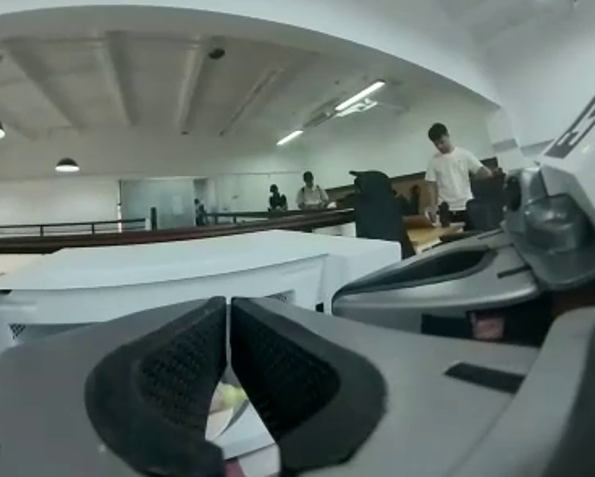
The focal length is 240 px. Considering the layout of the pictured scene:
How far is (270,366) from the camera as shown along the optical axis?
0.092m

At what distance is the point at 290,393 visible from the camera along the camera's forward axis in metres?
0.088

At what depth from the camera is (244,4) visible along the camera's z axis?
992mm

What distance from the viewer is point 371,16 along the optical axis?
5.123 feet

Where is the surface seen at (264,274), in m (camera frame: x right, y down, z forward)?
(-0.032, 0.036, 0.251)

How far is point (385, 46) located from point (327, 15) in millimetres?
611

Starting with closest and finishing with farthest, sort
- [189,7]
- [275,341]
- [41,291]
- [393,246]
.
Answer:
[275,341] < [41,291] < [393,246] < [189,7]

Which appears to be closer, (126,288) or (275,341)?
(275,341)

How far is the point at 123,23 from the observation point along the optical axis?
75.1cm

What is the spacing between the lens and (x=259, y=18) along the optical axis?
105.2 cm

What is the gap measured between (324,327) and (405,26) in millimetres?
2850

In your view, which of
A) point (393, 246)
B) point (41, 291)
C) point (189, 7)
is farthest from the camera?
point (189, 7)

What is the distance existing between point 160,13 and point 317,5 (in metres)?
1.110

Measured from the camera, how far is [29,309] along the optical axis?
0.425ft

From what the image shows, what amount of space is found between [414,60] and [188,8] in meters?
2.014

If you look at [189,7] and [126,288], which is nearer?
[126,288]

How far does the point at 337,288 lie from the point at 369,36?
6.913ft

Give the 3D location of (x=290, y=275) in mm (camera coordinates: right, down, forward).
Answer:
(-7, 40, 269)

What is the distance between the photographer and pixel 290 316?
94 mm

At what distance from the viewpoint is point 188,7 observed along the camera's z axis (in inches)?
32.49

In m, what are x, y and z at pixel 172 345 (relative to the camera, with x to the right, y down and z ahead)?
(-0.040, 0.039, 0.076)

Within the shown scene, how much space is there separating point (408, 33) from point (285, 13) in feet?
4.782
